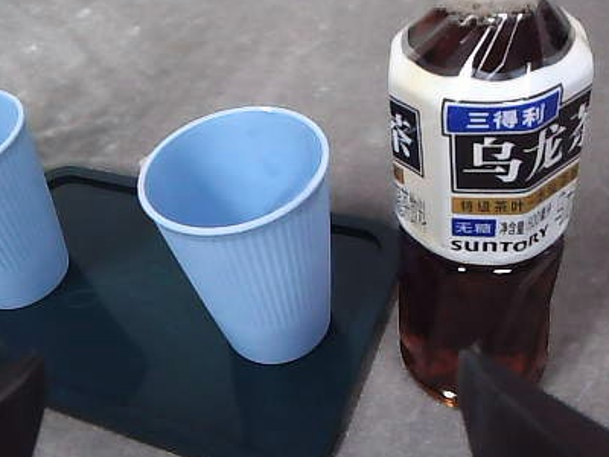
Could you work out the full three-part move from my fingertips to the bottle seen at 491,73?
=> right by 68 millimetres; up by 37 millimetres; forward by 95 millimetres
